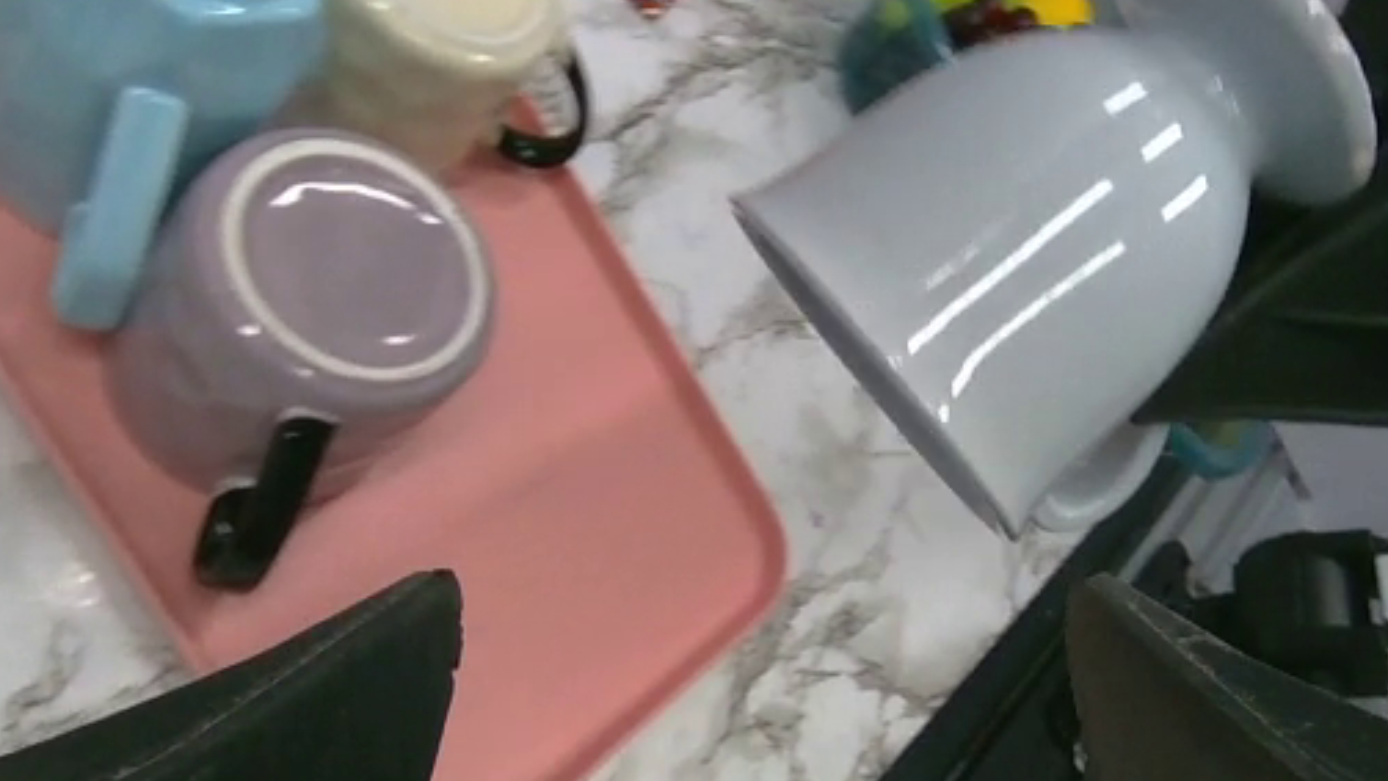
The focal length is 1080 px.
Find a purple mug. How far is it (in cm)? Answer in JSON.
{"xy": [315, 299], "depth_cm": 27.4}
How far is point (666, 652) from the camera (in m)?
0.415
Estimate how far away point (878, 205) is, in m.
0.184
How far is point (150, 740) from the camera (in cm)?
8.7
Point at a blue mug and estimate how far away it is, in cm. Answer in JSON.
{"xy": [144, 23], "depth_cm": 24.8}
